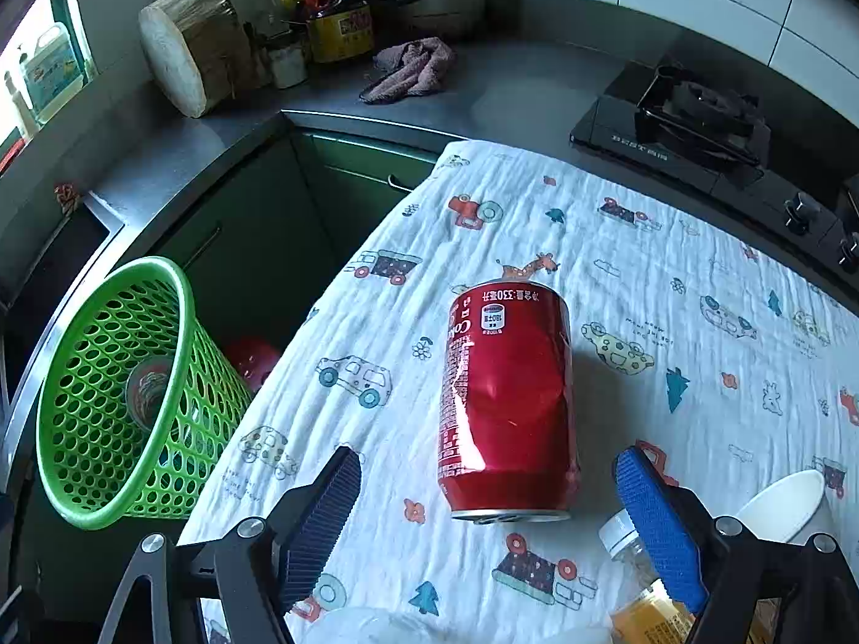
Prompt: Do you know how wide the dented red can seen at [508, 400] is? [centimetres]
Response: 5.8

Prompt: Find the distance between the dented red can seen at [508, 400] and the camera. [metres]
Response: 0.154

